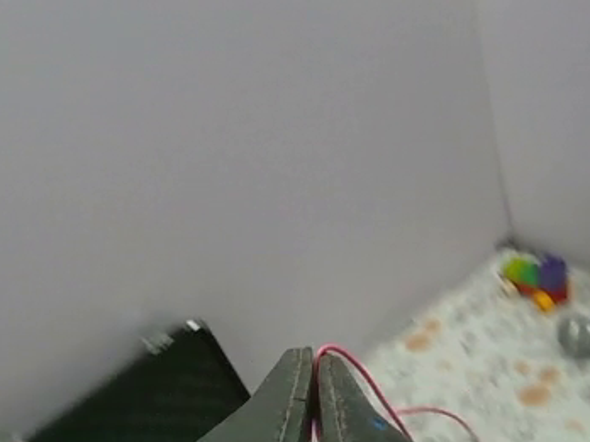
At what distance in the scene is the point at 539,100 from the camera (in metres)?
0.953

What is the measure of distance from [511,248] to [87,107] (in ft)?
2.401

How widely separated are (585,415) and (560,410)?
3.0 centimetres

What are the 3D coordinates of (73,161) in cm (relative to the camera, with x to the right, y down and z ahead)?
(-22.2, -5.8, 68.6)

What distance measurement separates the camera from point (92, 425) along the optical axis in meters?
0.704

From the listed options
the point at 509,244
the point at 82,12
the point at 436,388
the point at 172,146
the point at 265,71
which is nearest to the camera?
the point at 82,12

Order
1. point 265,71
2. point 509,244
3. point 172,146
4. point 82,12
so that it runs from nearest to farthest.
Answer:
point 82,12 < point 172,146 < point 265,71 < point 509,244

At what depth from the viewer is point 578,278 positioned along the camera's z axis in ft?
3.218

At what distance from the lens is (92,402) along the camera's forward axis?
70.3 cm

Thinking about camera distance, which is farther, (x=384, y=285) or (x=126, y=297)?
(x=384, y=285)

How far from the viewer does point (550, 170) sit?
0.998 metres

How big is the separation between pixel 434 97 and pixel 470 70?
79mm

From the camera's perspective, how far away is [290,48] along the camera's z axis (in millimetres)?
805

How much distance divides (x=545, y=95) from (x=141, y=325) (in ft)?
2.073

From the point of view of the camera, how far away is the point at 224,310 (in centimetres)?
82.7

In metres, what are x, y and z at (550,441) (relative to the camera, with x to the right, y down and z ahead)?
(0.300, 0.259, 0.748)

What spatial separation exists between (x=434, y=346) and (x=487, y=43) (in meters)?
0.445

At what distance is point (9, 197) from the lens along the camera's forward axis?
658 millimetres

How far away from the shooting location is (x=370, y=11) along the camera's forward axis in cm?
85.8

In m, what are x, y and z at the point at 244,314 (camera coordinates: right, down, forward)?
(-0.063, 0.120, 0.845)

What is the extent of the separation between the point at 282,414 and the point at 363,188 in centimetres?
82.6

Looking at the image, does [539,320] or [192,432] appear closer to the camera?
[192,432]
